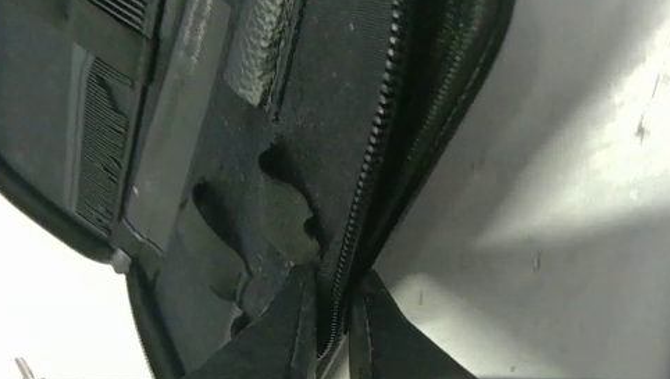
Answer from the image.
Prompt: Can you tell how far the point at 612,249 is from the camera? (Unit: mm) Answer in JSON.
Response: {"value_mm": 116}

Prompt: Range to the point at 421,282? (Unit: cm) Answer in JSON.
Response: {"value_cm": 15.5}

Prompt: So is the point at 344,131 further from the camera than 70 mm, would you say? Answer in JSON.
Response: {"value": true}

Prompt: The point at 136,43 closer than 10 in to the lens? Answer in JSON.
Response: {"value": true}

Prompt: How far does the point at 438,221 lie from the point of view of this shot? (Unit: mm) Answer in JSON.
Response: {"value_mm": 147}

